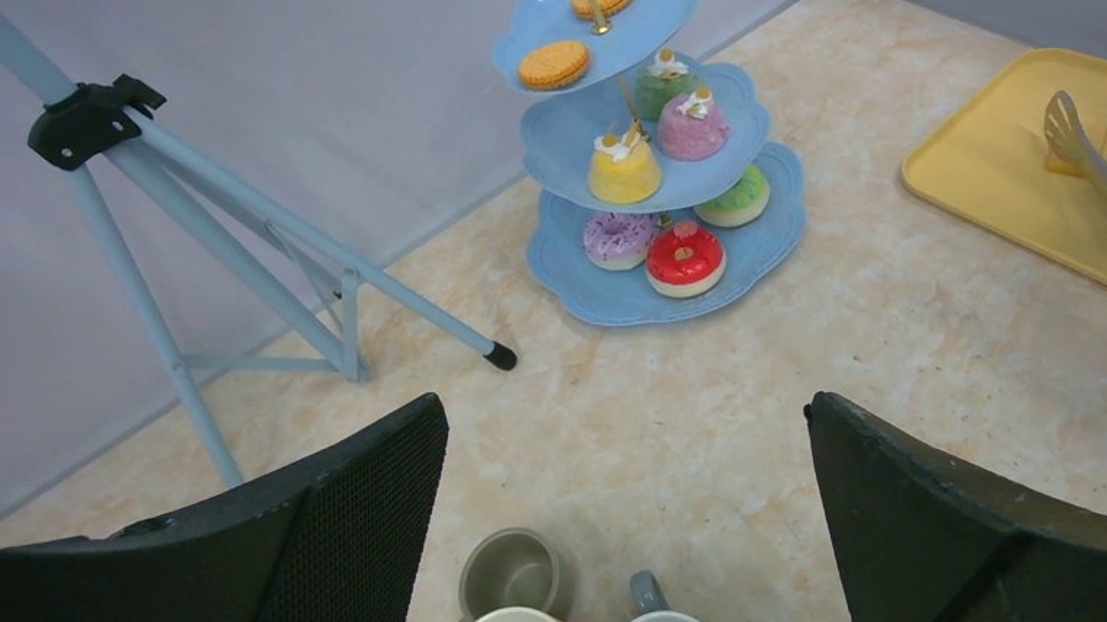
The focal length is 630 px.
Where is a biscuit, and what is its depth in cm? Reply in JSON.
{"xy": [554, 64], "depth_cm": 40.7}
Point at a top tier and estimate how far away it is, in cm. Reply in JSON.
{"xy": [661, 6], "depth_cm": 42.0}
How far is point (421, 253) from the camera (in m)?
0.668
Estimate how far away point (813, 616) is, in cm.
38.3
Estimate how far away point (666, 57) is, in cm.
51.9
